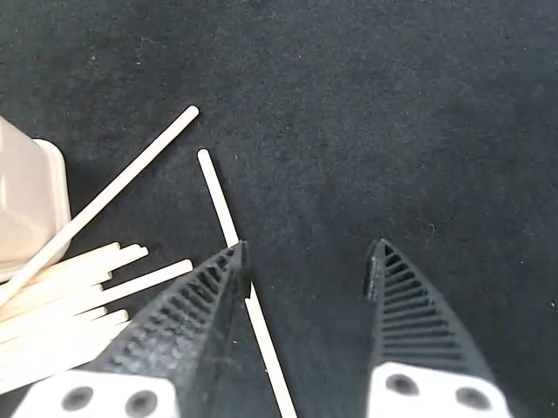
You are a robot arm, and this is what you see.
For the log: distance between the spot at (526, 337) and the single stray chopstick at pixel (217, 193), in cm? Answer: ~15.0cm
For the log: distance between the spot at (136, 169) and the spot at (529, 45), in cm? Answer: ~21.1cm
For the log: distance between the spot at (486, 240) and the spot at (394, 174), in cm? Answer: ~5.0cm
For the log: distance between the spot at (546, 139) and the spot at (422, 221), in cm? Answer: ~7.2cm
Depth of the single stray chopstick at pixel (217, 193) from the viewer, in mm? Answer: ~196mm
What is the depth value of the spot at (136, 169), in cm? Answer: ~20.4cm
